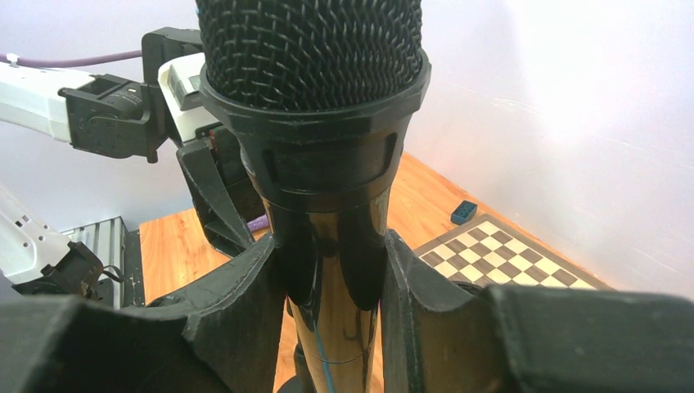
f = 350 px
how far is it the spot at pixel (317, 44) to the spot at pixel (313, 273)
Measure in mm.

56 mm

how far is it the spot at pixel (136, 86) to the spot at pixel (256, 152)
Measure in mm.

336 mm

how far is it the spot at pixel (364, 234) to the spot at pixel (497, 237)
Measure in mm.

633 mm

between the spot at pixel (313, 273) and the spot at pixel (136, 86) which is further from camera

the spot at pixel (136, 86)

